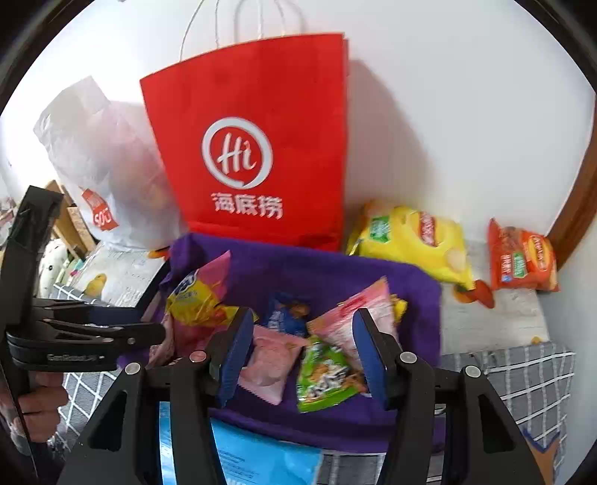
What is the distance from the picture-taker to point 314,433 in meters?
0.149

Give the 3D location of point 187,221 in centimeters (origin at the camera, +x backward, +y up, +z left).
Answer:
(-31.5, 4.9, 17.6)

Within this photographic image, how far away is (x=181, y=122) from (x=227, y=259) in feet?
0.542

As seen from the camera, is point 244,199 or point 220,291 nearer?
point 220,291

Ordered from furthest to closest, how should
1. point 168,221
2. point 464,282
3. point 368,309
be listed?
point 168,221, point 464,282, point 368,309

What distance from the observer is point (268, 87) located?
0.518ft

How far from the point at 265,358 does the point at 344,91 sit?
244mm

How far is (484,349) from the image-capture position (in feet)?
0.640

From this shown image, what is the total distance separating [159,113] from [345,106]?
20.5cm

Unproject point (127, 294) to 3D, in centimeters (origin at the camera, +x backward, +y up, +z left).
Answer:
(-27.7, -6.3, 27.4)

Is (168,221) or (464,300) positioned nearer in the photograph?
(464,300)

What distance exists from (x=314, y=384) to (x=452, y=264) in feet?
0.763

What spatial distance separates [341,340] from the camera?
0.155 m

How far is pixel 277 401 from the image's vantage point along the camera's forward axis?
0.180 metres

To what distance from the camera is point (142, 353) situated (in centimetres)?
20.2

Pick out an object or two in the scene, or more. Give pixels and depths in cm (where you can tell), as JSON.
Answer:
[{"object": "orange bag", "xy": [522, 257]}, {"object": "red paper bag", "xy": [254, 149], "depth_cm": 20.9}, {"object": "white plastic bag", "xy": [97, 149]}, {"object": "yellow chip bag", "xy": [410, 239], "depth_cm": 27.9}, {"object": "green packet", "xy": [327, 373], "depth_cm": 17.7}, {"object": "pink sachet", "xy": [271, 360], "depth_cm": 20.1}]

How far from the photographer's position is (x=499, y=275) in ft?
0.851

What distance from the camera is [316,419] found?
0.169m
